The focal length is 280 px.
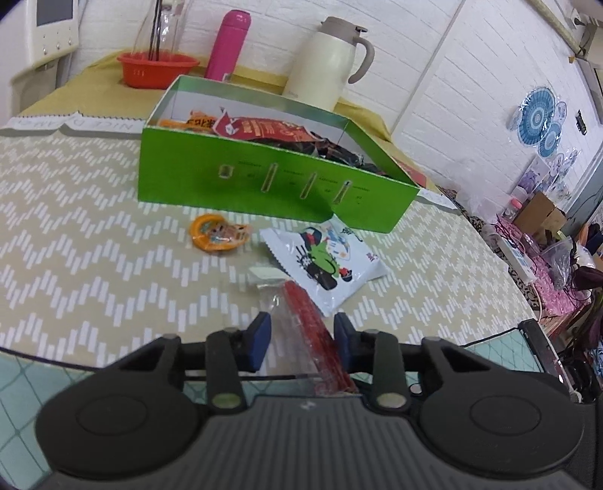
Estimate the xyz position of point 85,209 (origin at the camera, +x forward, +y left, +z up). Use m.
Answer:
(0.175, 0.186, 0.035)

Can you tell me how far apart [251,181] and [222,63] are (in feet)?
1.485

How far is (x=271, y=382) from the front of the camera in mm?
151

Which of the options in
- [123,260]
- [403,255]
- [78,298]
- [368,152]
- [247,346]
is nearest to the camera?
[247,346]

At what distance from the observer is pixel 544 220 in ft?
3.609

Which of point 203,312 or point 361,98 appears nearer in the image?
point 203,312

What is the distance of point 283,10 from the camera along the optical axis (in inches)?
19.24

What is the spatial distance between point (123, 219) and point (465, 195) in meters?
1.028

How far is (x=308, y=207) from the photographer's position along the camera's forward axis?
0.882 feet

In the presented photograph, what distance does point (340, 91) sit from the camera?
1.933ft

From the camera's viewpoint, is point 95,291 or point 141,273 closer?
point 95,291

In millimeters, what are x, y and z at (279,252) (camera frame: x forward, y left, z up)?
(207, 23, -1)

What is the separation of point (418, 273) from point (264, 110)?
0.311m

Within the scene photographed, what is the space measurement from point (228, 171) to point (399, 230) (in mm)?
232

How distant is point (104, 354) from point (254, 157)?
17.7 cm

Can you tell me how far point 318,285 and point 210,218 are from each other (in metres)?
0.099

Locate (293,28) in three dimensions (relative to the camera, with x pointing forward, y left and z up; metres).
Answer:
(0.530, 0.044, 0.546)

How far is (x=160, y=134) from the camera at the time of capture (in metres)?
0.173

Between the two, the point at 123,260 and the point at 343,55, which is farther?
the point at 343,55

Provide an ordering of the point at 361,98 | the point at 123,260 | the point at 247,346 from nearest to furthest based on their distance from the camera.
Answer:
1. the point at 247,346
2. the point at 123,260
3. the point at 361,98

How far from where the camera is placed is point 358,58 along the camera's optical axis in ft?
2.049

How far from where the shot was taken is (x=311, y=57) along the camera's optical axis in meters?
0.521

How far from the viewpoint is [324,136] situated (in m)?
0.437
